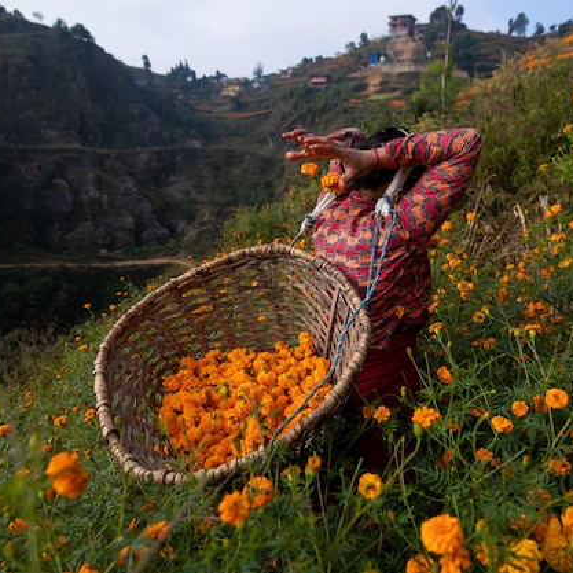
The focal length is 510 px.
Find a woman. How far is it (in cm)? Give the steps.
Location: (392, 235)
Opposite edges: (381, 463), (392, 131)
Span in the image = sqrt((392 - 381)**2 + (463 - 131)**2) = 332 px
Real span ~ 120.0 cm
Depth = focal length * real span / span in the image = 510 * 120.0 / 332 = 184.3 cm
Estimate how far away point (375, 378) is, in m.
1.83
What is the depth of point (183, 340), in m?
2.27
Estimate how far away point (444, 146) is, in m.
1.85
